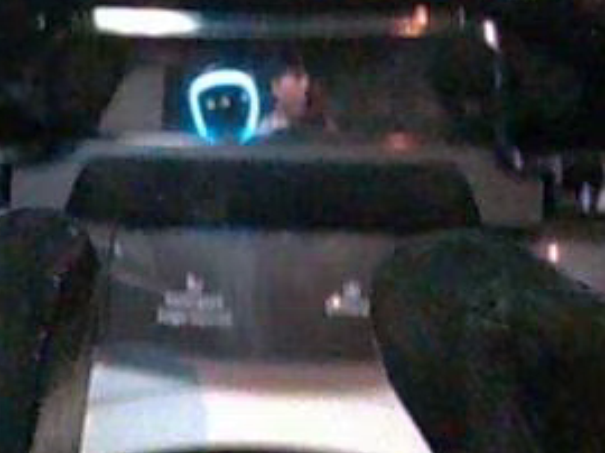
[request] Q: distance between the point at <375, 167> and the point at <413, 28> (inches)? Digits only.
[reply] 2.9
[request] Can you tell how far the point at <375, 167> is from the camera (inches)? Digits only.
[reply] 18.4
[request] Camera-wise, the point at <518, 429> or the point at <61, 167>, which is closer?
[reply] point at <518, 429>
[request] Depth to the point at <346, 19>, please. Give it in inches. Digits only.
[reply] 17.2
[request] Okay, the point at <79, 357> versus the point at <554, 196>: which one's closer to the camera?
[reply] point at <79, 357>
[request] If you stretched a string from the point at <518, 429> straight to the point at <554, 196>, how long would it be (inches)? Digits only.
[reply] 15.7
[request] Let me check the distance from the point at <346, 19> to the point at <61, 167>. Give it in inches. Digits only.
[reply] 6.5
